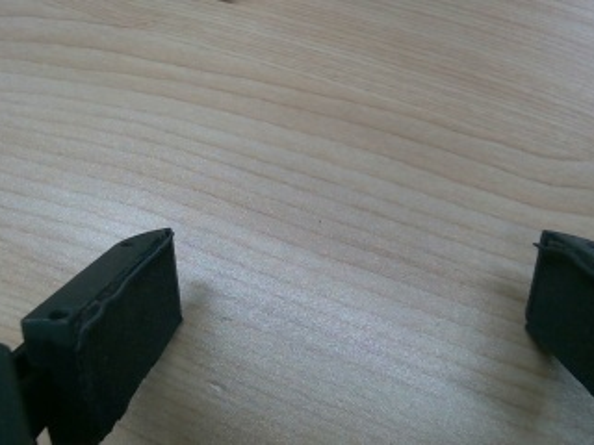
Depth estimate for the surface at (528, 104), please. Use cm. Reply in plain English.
Seen from the camera, the surface at (528, 104) lies at a depth of 12.6 centimeters.
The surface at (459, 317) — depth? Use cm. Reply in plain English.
The distance from the camera to the surface at (459, 317) is 9.7 centimeters.
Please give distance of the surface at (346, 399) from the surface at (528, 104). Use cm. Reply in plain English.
Between the surface at (346, 399) and the surface at (528, 104), the distance is 10.7 centimeters.
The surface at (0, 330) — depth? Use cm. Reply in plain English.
Looking through the camera, the surface at (0, 330) is about 10.2 centimeters away.
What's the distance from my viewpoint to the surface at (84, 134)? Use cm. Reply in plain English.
The camera is separated from the surface at (84, 134) by 13.0 centimeters.
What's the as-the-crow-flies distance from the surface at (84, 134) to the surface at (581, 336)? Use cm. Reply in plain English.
Between the surface at (84, 134) and the surface at (581, 336), the distance is 14.1 centimeters.
